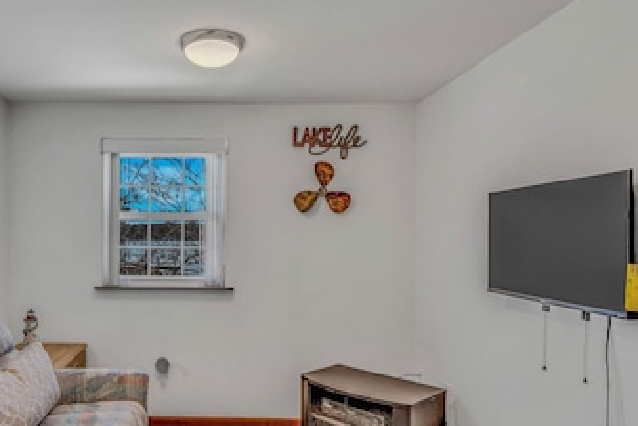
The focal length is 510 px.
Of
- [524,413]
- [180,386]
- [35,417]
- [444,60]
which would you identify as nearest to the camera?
[35,417]

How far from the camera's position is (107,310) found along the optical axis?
10.8 ft

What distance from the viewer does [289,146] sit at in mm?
3546

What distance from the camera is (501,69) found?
107 inches

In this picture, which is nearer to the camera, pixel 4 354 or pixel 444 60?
pixel 4 354

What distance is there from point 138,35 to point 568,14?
175cm

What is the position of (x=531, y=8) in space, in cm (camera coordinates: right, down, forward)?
(80, -79, 225)

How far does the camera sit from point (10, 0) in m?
1.83

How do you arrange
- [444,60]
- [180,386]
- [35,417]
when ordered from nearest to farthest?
1. [35,417]
2. [444,60]
3. [180,386]

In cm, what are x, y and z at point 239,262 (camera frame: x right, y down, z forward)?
(-57, 35, 345)

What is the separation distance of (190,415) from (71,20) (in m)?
2.58

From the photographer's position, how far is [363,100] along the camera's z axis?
11.6ft

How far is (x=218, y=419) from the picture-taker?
3344 millimetres

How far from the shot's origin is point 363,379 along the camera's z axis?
10.1 feet

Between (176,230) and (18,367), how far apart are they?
1592 millimetres

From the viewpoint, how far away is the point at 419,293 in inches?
140

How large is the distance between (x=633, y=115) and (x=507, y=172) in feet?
2.48

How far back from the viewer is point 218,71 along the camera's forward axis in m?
2.76

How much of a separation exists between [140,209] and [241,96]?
106 cm

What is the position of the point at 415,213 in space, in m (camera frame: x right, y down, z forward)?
(0.62, 0.02, 3.64)

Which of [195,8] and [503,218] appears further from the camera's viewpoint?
[503,218]

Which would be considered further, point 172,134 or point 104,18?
point 172,134

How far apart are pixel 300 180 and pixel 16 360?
6.94 ft
